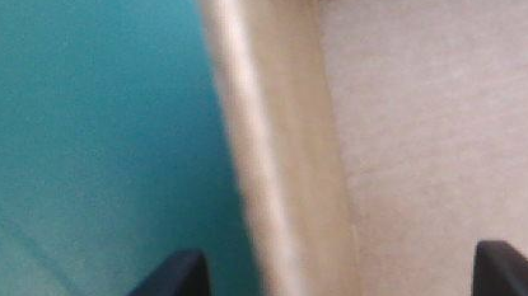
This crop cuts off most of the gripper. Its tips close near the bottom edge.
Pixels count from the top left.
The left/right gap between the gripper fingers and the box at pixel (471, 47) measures 3.6 cm to the right.
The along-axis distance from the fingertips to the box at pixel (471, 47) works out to 6.4 cm.
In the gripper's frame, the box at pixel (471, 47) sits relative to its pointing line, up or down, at 3.2 cm up.
